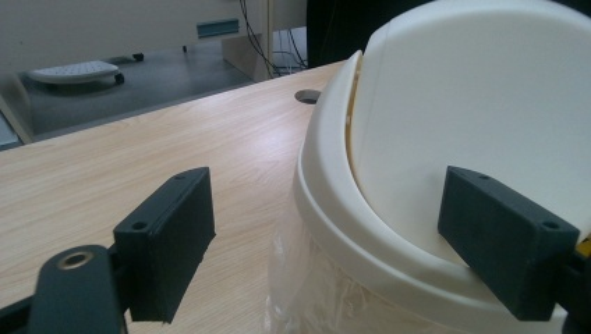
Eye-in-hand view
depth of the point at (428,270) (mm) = 88
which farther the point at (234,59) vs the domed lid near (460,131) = point at (234,59)
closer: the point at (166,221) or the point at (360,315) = point at (166,221)
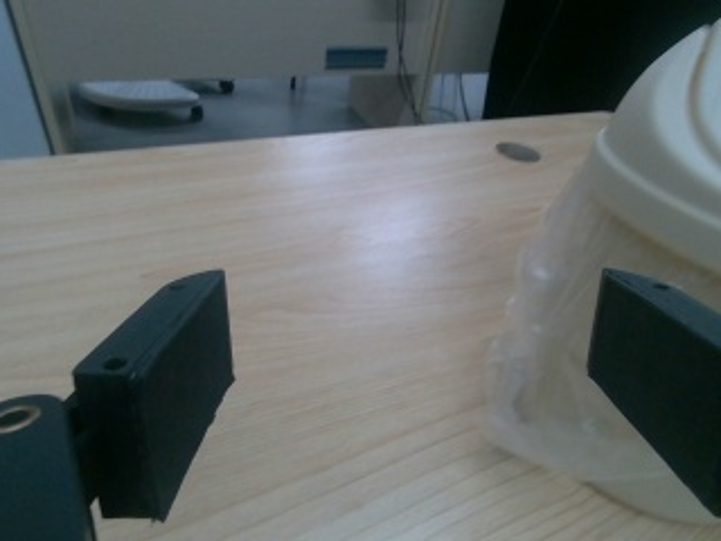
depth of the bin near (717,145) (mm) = 149
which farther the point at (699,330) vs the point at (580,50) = point at (580,50)
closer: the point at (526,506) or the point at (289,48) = point at (526,506)
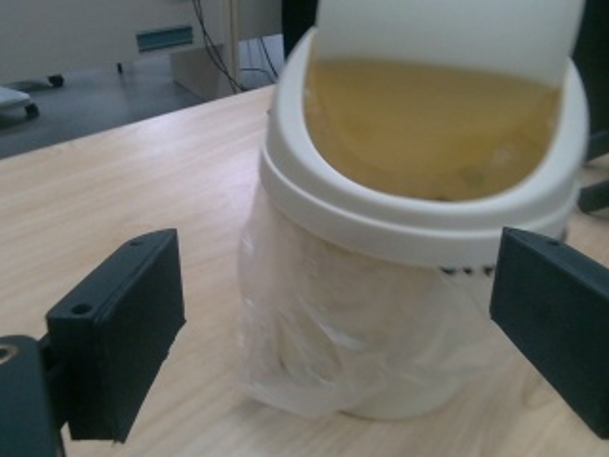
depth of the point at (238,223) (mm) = 346
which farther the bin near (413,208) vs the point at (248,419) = point at (248,419)
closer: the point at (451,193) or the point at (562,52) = point at (562,52)
